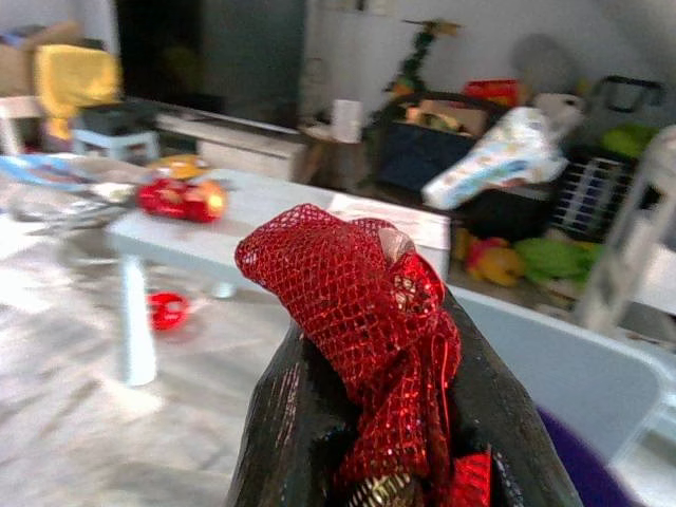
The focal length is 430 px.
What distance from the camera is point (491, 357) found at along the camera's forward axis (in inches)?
2.55

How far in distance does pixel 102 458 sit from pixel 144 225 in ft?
1.704

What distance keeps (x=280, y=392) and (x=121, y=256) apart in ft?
3.309

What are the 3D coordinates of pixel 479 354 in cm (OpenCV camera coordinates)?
(2.0, 1.5, 6.4)

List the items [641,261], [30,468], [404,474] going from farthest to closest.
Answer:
1. [641,261]
2. [30,468]
3. [404,474]

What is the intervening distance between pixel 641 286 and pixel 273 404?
1373 mm

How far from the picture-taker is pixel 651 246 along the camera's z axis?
3.735ft

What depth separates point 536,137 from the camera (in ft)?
4.237

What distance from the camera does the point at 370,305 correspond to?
2.41 inches

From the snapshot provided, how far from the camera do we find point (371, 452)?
0.184 feet

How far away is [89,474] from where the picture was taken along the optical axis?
0.913 metres

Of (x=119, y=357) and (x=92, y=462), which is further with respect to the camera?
(x=119, y=357)

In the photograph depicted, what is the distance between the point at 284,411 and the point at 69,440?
1.167m

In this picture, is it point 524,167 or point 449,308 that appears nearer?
point 449,308

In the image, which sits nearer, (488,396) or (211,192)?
(488,396)

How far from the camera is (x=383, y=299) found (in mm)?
61

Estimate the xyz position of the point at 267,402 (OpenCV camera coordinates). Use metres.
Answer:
(-0.010, 0.021, 0.061)

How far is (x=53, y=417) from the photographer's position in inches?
39.98

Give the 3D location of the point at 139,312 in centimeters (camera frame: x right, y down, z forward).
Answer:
(-47.9, 13.6, 102.1)

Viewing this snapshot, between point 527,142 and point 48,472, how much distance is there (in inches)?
58.02

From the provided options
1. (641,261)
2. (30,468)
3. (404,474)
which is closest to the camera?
(404,474)

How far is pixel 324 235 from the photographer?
7.0 cm
